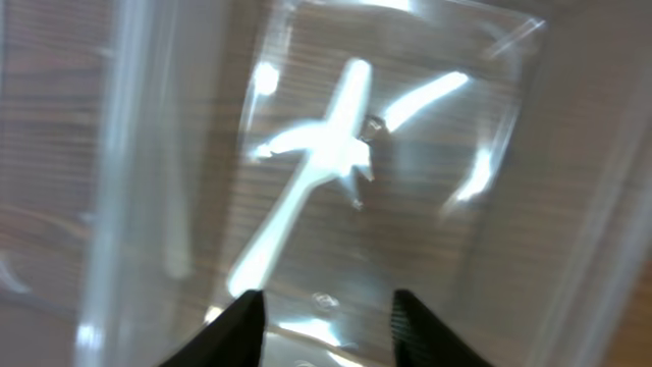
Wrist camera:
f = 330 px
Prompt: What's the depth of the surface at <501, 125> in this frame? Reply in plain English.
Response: Roughly 199mm from the viewpoint.

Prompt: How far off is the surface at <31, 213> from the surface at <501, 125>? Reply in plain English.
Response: Best guess: 342mm.

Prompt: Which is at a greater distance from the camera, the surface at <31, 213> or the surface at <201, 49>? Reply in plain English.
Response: the surface at <31, 213>

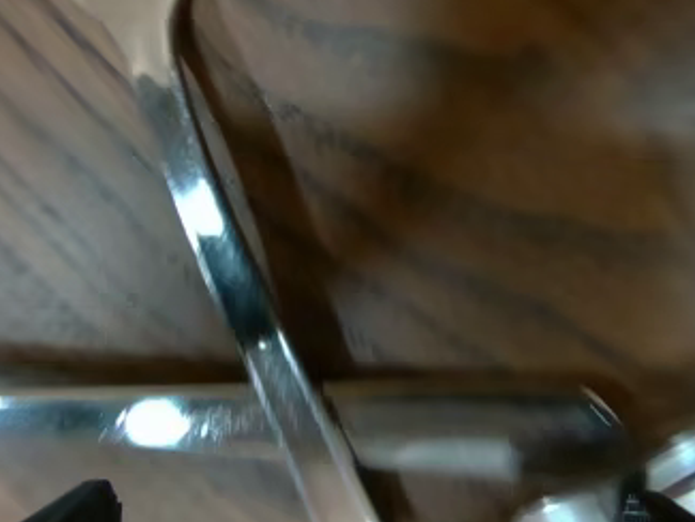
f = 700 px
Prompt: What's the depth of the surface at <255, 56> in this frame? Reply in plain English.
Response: Roughly 93mm from the viewpoint.

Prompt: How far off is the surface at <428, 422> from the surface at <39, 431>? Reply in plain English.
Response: Best guess: 71mm.

